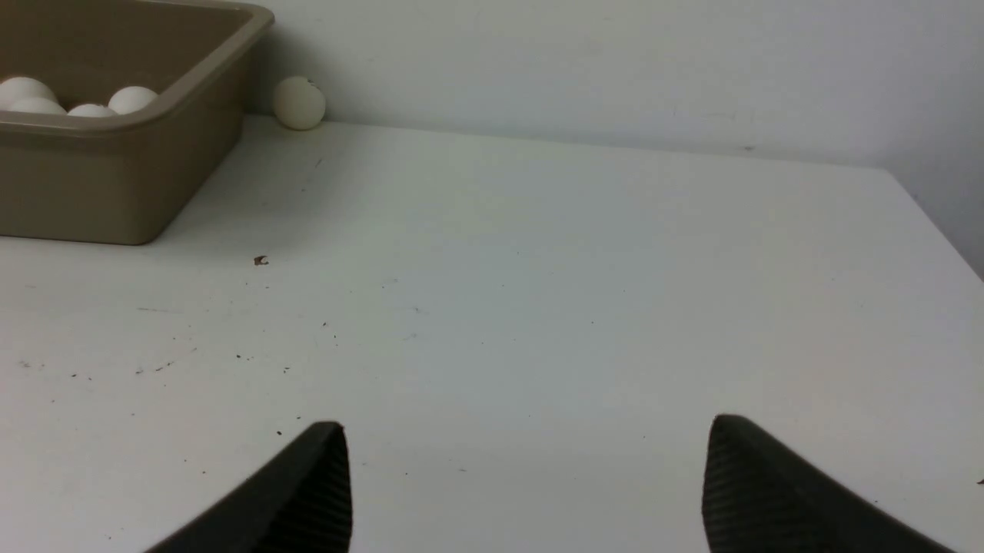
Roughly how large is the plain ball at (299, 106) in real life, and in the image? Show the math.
Real span ≈ 4.1 cm
Edge pixels: (299, 76), (299, 130)
Apparent span = 130 - 76 = 54 px
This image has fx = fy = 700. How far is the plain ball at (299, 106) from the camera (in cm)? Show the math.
Depth = focal length · real span / apparent span = 700 · 4.1 / 54 = 53.1 cm
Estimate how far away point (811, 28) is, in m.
0.526
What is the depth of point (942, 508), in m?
0.296
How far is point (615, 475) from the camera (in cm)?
29.9
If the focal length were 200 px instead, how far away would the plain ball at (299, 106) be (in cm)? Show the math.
Depth = focal length · real span / apparent span = 200 · 4.1 / 54 = 15.2 cm
